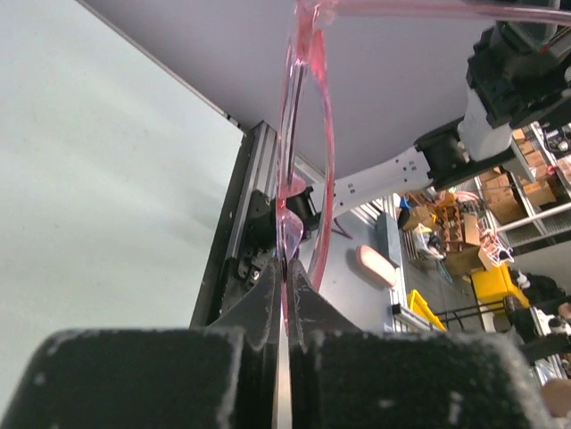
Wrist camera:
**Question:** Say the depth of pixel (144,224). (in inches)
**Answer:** 20.0 inches

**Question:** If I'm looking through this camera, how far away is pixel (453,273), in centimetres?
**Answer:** 393.3 centimetres

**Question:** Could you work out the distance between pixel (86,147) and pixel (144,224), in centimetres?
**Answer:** 13.5 centimetres

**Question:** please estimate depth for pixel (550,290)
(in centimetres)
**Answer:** 407.1 centimetres

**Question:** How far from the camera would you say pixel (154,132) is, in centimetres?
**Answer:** 59.1 centimetres

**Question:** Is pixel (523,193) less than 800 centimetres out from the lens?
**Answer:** Yes

